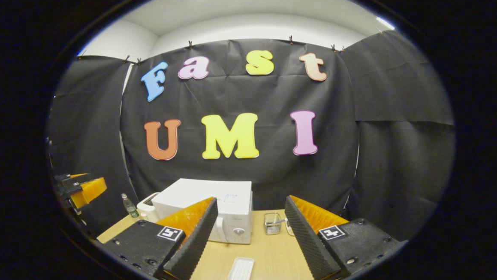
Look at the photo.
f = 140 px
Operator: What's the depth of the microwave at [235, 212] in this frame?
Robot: 412mm
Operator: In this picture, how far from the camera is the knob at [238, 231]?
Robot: 407mm
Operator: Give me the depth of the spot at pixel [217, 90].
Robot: 867mm
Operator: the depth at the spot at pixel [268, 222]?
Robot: 571mm
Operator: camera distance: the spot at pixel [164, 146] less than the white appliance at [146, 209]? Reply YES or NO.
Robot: NO
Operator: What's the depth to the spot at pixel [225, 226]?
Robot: 409mm
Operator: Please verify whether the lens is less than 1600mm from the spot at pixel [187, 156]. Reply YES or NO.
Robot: YES
